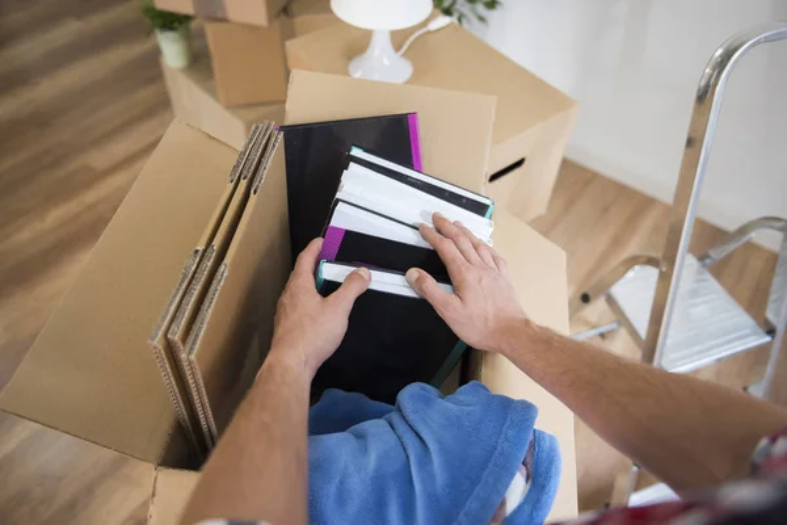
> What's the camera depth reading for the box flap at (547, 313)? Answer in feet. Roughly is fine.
Approximately 4 feet.
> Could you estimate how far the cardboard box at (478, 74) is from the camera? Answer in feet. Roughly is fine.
Approximately 6 feet.
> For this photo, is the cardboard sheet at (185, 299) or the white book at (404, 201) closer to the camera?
The cardboard sheet.
